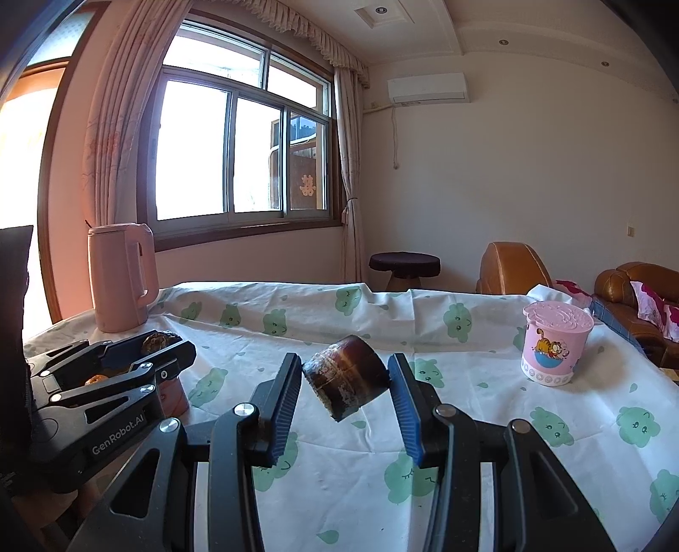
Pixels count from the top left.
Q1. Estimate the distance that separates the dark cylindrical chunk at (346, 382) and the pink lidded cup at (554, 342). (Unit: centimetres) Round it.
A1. 27 cm

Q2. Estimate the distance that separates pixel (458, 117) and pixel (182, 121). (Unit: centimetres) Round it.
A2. 228 cm

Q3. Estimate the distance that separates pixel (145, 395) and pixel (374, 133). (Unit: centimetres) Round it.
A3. 285 cm

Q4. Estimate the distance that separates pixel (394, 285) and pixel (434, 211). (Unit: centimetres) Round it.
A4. 83 cm

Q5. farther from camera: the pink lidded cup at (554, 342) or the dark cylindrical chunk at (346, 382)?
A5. the pink lidded cup

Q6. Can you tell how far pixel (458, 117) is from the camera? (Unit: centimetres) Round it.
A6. 187 cm

